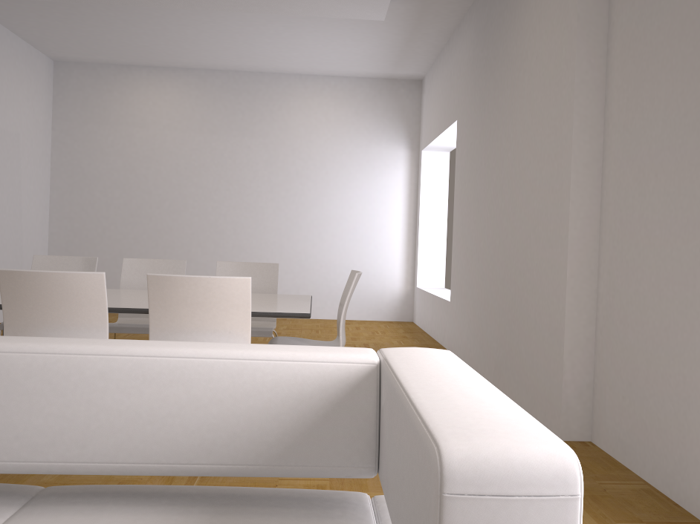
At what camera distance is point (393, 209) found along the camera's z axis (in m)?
9.50

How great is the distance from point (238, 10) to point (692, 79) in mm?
4635

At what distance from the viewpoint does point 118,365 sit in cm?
139

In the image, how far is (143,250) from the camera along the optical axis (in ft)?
30.6

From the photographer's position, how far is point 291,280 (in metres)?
9.46

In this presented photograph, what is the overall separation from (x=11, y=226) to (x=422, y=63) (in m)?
5.57

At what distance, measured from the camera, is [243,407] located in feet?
4.56

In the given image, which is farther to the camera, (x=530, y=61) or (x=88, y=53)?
(x=88, y=53)

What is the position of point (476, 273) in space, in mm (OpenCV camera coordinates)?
(1138, 103, 5902)

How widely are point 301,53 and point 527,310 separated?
5240 mm

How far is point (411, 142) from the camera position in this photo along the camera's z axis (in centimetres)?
949

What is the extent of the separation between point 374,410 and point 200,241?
8283 mm

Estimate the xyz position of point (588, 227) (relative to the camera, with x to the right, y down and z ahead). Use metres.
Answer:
(1.38, -0.20, 3.78)

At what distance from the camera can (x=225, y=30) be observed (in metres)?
7.54

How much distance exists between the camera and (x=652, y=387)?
3149 millimetres

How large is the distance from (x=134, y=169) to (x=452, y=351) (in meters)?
5.29

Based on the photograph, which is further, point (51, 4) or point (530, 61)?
point (51, 4)

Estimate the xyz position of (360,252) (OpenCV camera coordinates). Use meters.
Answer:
(0.15, -0.13, 9.50)

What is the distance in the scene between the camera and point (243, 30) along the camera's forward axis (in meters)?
7.51

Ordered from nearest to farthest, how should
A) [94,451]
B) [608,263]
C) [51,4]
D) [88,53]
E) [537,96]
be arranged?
1. [94,451]
2. [608,263]
3. [537,96]
4. [51,4]
5. [88,53]

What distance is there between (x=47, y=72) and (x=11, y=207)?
213 centimetres

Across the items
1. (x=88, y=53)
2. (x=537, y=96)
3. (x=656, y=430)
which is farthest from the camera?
(x=88, y=53)

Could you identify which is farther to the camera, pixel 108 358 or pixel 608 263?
pixel 608 263
